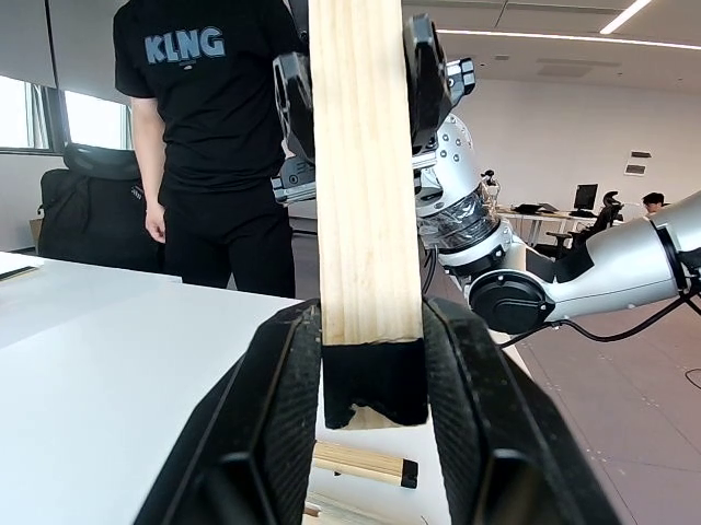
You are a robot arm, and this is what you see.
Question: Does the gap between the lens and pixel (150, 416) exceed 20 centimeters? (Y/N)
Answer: Y

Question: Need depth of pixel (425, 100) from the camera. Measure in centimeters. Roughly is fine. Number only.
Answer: 12

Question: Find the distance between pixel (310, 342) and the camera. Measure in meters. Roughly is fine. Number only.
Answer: 0.08

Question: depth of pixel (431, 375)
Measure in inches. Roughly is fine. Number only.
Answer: 3

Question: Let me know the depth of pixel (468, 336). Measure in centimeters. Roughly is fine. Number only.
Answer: 7

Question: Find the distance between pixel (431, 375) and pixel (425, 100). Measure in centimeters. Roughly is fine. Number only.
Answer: 10

